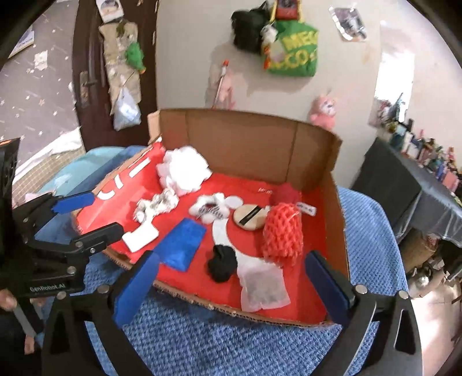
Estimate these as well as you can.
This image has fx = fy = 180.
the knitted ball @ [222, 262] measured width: 3.4 cm
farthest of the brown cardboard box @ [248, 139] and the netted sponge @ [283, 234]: the brown cardboard box
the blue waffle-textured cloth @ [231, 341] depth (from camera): 14.3 cm
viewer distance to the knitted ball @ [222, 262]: 18.8 cm
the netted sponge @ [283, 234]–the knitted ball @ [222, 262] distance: 7.6 cm
